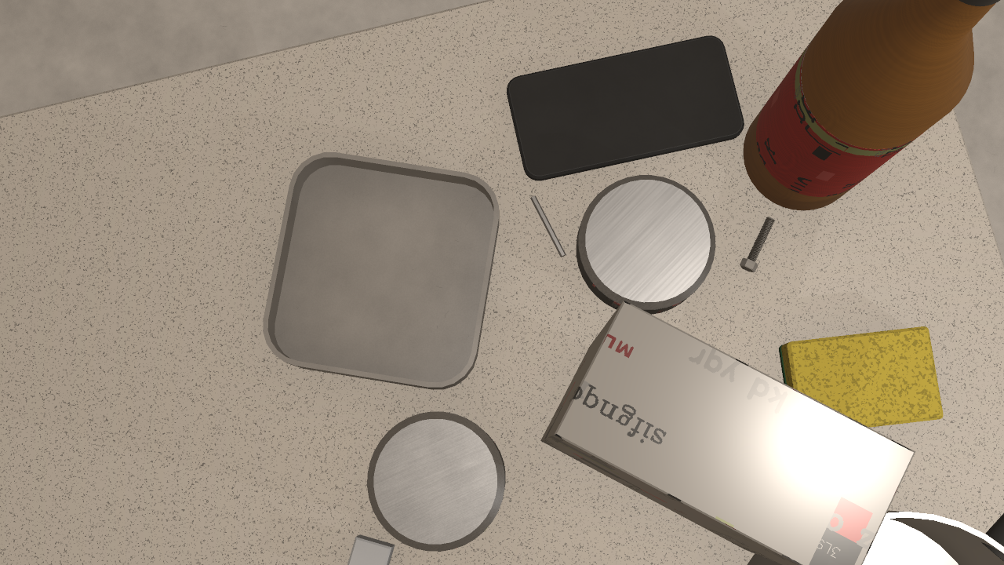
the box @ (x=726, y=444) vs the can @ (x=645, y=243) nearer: box
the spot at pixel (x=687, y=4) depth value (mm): 760
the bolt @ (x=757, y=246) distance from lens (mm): 728
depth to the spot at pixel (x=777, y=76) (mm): 753
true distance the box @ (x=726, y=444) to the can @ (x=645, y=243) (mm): 225
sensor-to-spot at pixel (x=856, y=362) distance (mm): 699
